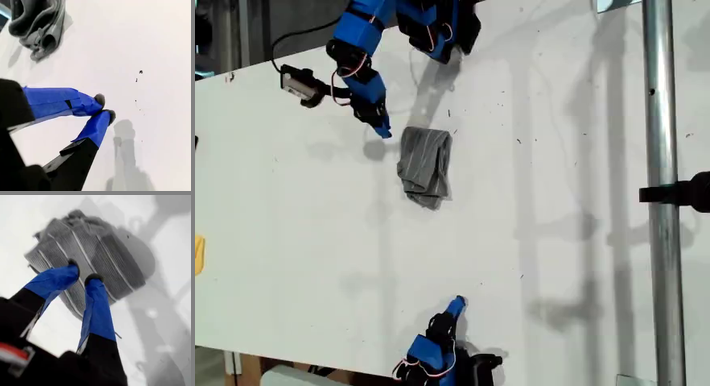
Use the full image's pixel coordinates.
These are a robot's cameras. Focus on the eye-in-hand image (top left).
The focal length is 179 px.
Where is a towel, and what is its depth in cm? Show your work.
Position in the image: (41, 24)
Edges: (8, 30), (62, 30)
Span in the image = 62 - 8 = 54 px
Real span ≈ 9.5 cm
Distance = focal length · real span / span in the image = 179 · 9.5 / 54 = 31.5 cm
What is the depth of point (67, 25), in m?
0.284
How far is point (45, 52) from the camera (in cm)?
29.5
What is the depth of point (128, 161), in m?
0.134
